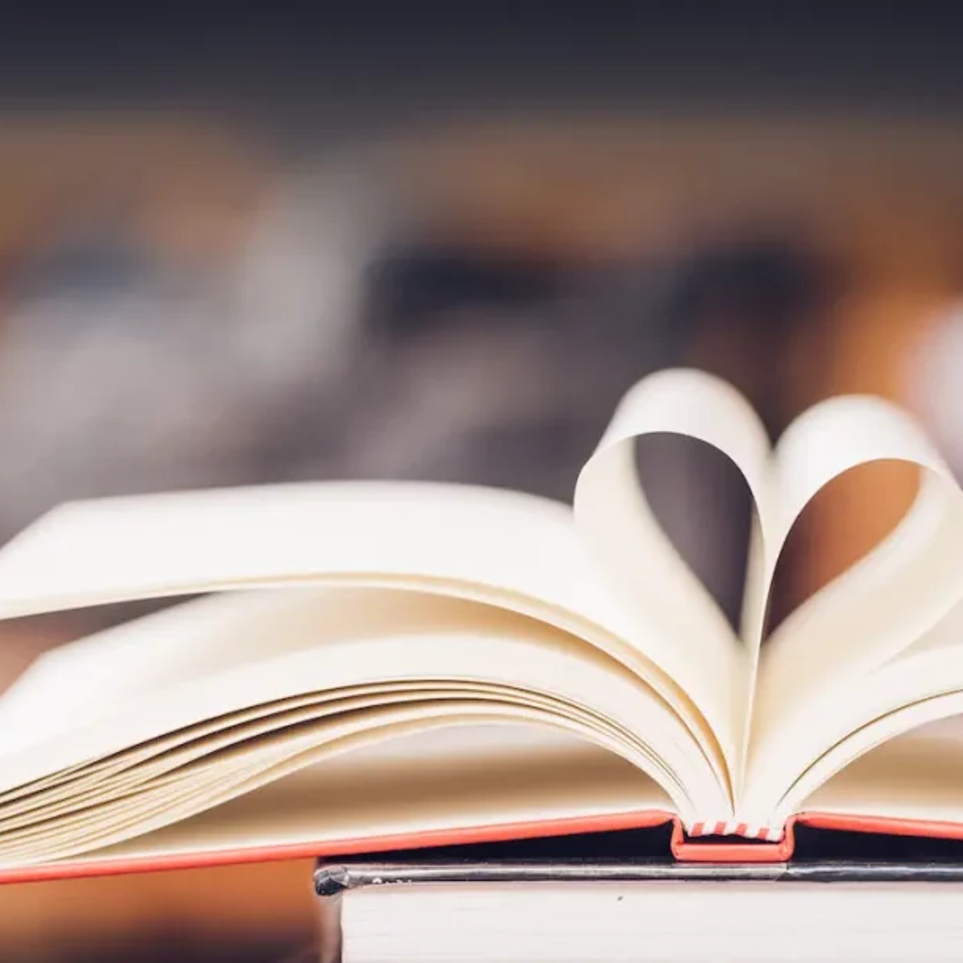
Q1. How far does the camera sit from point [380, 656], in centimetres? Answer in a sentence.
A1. Point [380, 656] has a depth from the camera of 34.8 centimetres.

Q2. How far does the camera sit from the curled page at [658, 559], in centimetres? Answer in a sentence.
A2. The curled page at [658, 559] has a depth from the camera of 36.7 centimetres.

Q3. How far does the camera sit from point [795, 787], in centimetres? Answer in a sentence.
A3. Point [795, 787] has a depth from the camera of 35.1 centimetres.

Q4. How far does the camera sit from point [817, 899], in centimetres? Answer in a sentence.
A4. Point [817, 899] has a depth from the camera of 35.2 centimetres.

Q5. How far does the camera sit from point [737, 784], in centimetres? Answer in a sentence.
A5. Point [737, 784] has a depth from the camera of 35.1 centimetres.

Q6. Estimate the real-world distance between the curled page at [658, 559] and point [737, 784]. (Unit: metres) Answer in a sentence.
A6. The distance separating the curled page at [658, 559] and point [737, 784] is roughly 0.040 metres.

